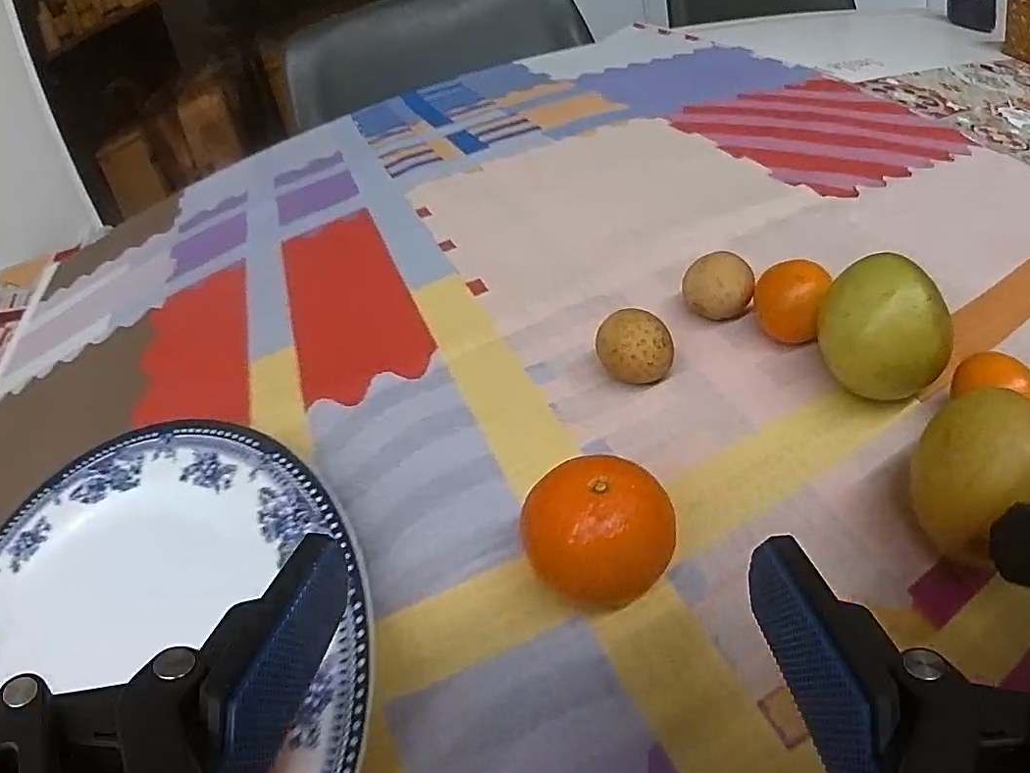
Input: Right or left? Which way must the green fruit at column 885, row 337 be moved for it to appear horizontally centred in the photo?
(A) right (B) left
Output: B
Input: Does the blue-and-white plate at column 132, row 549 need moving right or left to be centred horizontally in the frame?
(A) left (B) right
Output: B
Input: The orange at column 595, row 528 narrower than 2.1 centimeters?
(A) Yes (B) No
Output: B
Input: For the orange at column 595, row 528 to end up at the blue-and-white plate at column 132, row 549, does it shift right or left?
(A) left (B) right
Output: A
